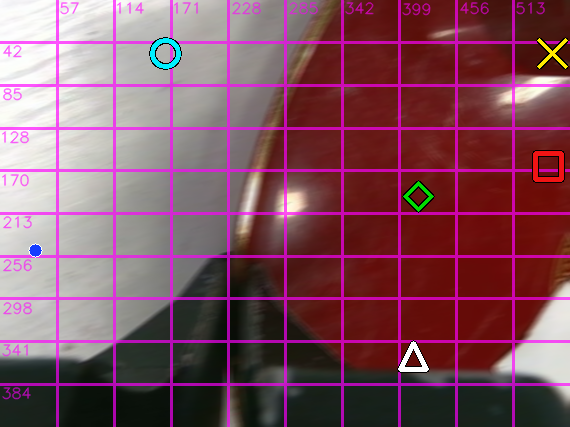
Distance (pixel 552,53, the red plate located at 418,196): 0.053 m.
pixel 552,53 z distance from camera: 0.144 m.
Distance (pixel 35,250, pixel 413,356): 0.126 m.
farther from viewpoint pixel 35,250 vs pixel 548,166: Pixel 548,166.
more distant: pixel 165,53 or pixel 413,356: Pixel 413,356.
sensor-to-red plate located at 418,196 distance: 0.160 m.
